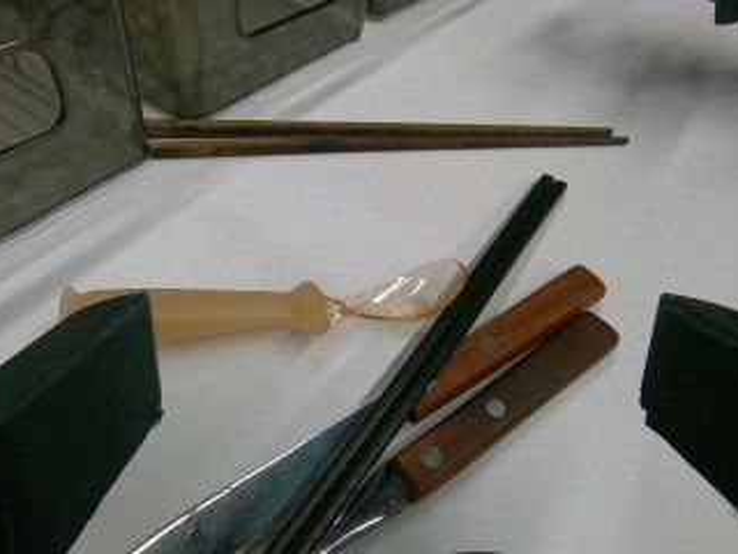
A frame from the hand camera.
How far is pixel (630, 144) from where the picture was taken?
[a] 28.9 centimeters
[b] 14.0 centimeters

[a]

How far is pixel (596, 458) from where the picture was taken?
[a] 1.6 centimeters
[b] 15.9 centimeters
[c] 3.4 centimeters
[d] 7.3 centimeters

[b]

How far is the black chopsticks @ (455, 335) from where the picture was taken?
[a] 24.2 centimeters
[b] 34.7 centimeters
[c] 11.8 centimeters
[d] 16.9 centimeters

[d]

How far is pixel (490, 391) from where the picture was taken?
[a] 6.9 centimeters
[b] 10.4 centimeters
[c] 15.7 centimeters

[c]

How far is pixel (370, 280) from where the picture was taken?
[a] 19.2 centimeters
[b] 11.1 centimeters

[a]

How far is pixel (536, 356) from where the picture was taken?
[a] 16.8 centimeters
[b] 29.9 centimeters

[a]

